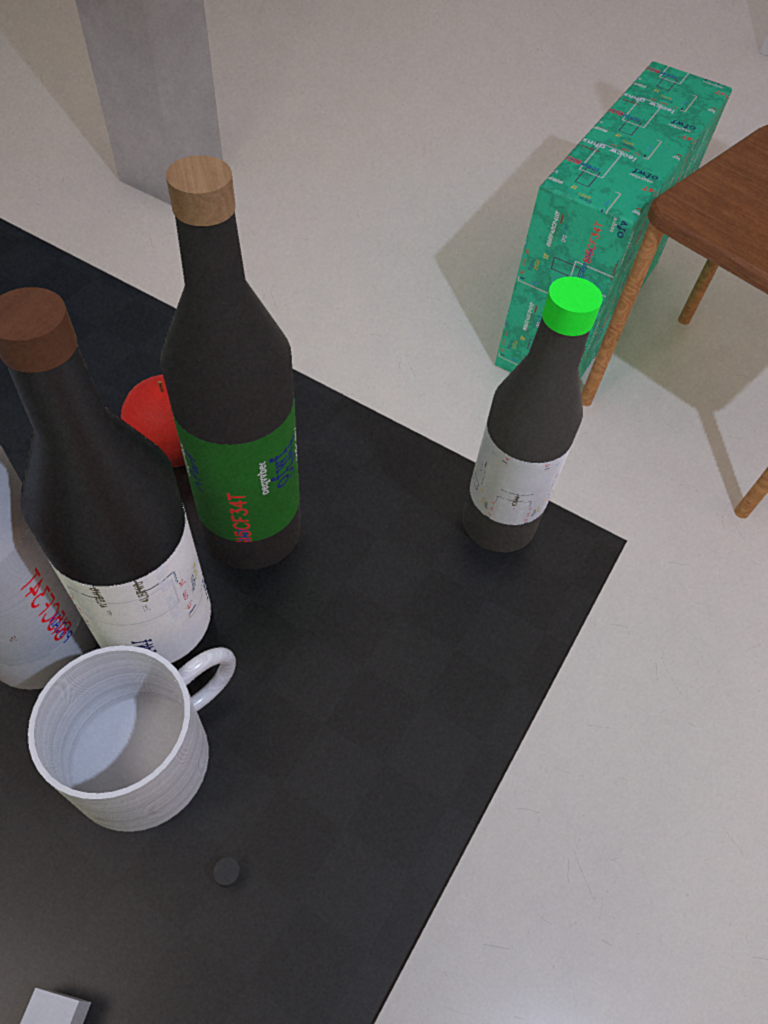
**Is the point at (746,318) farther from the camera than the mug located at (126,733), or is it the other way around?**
point at (746,318)

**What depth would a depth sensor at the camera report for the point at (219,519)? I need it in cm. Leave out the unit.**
52.8

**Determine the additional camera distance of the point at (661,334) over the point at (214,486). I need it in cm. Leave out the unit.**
125.1

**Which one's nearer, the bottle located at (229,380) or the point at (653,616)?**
bottle located at (229,380)

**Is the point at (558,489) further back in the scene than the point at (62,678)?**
Yep

